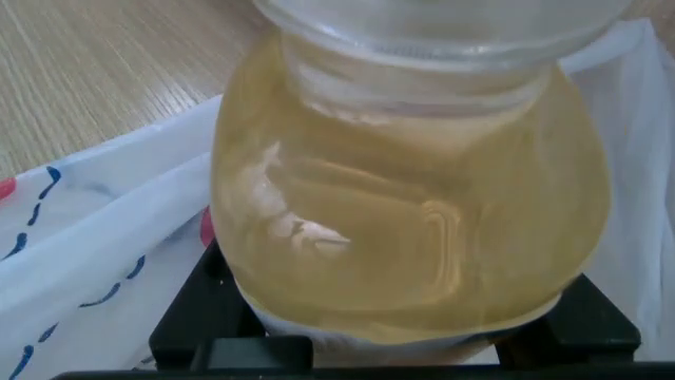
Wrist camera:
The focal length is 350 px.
### So how much further back is the point at (131, 16) than the point at (29, 136), then, in mm? A rough figure will do. Reply in plain English.
72 millimeters more distance.

### What's the difference between how far the point at (219, 77) is and how far the point at (44, 144) is from the camera, in mm? A rough figure will do. Reply in plain English.
Estimated 48 millimeters.

### Measure the point at (231, 48) to the point at (29, 136), straight line. Measure in mm. A rough figure will do. Reply in plain English.
It's about 153 millimeters.

### If I'm looking through this camera, how far away is the point at (231, 48), in mm? A rough figure will do. Reply in plain English.
The depth is 284 millimeters.

### Is the separation between the point at (71, 41) and the camera under 100 millimeters? True or false?
False

